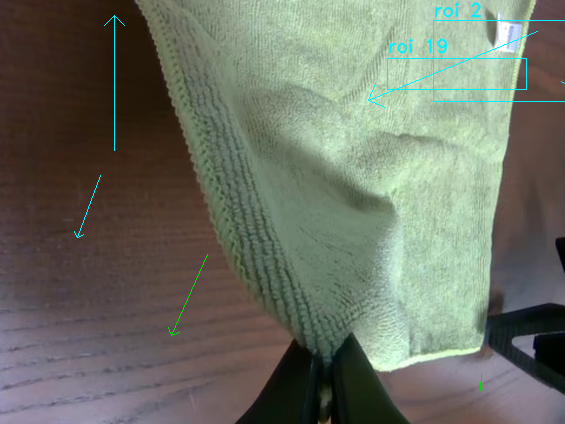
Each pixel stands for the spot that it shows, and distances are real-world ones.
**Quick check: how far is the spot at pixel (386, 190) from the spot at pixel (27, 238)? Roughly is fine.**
Approximately 195 mm.

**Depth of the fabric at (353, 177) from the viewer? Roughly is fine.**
Approximately 236 mm.

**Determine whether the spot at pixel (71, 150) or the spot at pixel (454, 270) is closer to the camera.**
The spot at pixel (71, 150).

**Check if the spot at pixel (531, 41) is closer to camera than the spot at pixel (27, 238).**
No.

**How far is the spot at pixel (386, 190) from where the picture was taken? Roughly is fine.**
Approximately 253 mm.

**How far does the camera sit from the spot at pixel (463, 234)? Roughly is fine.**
Approximately 284 mm.

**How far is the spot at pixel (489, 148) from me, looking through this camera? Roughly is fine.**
Approximately 304 mm.

